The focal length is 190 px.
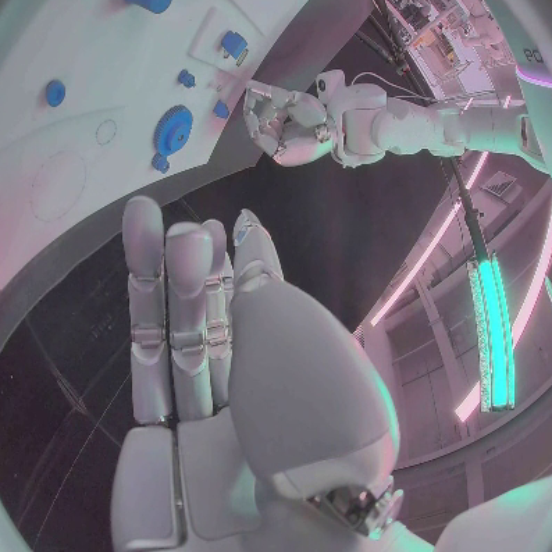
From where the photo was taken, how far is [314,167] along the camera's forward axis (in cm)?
98.3

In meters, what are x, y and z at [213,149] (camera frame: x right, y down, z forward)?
(-0.135, -0.222, 0.361)

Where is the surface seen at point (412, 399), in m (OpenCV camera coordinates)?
(1.952, 1.387, 2.020)

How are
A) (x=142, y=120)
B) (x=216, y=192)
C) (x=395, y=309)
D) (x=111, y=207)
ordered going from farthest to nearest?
1. (x=395, y=309)
2. (x=216, y=192)
3. (x=111, y=207)
4. (x=142, y=120)

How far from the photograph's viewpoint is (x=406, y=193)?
3.361 feet

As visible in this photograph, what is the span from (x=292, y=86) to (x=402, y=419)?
3.023 meters

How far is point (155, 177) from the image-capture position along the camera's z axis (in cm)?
24.5

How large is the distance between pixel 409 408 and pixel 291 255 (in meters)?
2.536

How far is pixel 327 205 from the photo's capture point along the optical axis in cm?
104.6

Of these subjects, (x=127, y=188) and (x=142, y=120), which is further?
(x=127, y=188)

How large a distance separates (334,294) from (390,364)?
1.995 meters

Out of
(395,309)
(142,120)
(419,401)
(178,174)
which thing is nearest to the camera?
(142,120)

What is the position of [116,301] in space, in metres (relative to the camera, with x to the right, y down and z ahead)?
(-0.617, 0.070, 0.563)

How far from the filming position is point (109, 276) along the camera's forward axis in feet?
1.839

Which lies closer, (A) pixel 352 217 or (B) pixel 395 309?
(A) pixel 352 217

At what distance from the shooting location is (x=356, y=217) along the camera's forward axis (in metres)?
1.064

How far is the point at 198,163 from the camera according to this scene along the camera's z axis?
1.137 feet

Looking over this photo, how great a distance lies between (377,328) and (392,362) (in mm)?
534

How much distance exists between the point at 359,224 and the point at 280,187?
1.682ft

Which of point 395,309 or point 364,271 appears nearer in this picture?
point 364,271

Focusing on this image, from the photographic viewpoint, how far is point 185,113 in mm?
195

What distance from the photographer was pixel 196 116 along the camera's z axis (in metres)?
0.233

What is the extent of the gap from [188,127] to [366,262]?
1.168 metres
